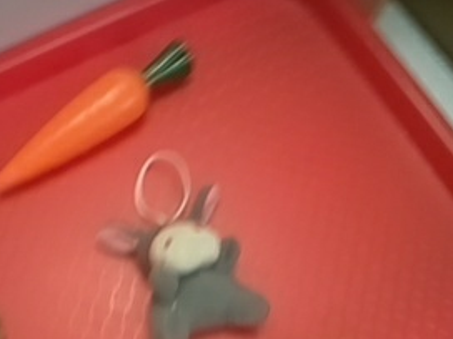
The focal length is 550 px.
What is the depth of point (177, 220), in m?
0.288
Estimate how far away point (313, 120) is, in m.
0.309
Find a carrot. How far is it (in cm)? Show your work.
Pixel: (110, 103)
Edges: (74, 97), (104, 140)
Size in pixels = sqrt((104 - 74)^2 + (140 - 97)^2) = 52 px
True size: about 2.6 cm
Depth = focal length * true size / size in pixels = 550 * 2.6 / 52 = 27.5 cm
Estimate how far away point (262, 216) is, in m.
0.293
